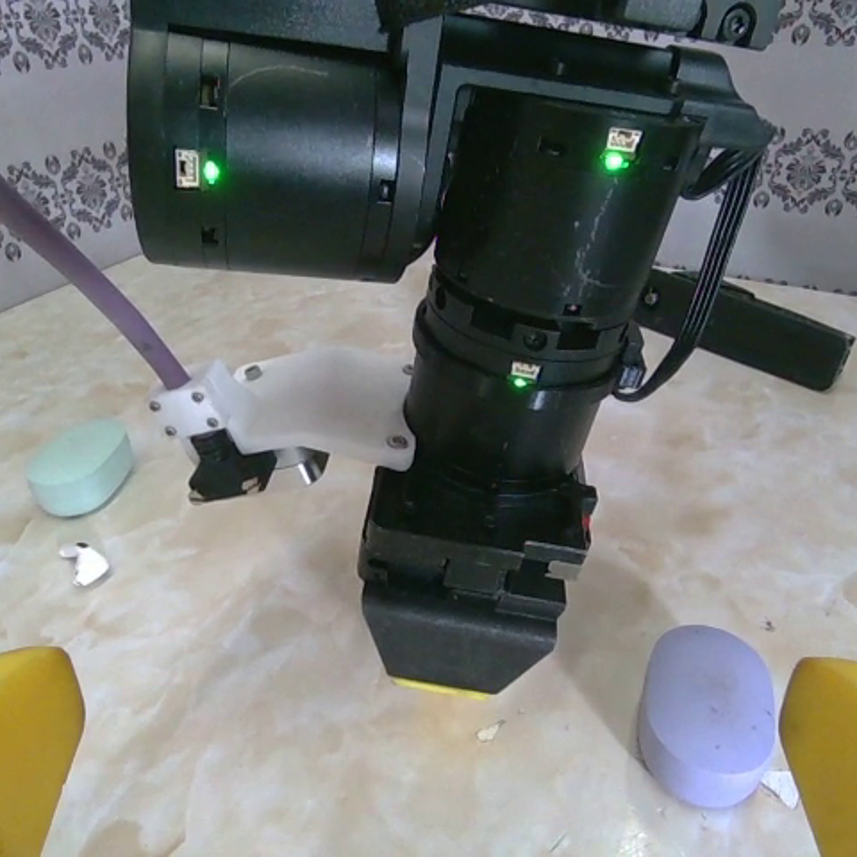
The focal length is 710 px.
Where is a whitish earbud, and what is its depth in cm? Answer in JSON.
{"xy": [86, 566], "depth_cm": 31.1}
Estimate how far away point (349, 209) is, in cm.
14.7
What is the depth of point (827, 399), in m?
0.43
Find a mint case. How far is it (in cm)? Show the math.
Pixel: (81, 463)
Edge pixels: (32, 494), (131, 444)
Size in pixels = √((131 − 32)² + (494 − 444)²) = 111 px
Real size ≈ 5.3 cm
Distance from the camera = focal length × real size / size in pixels = 710 × 5.3 / 111 = 33.9 cm
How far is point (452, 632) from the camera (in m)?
0.21
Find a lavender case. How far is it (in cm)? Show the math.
Pixel: (706, 715)
Edge pixels: (707, 627), (707, 807)
Size in pixels = 807 − 627 = 180 px
Real size ≈ 5.8 cm
Distance from the camera = focal length × real size / size in pixels = 710 × 5.8 / 180 = 22.9 cm
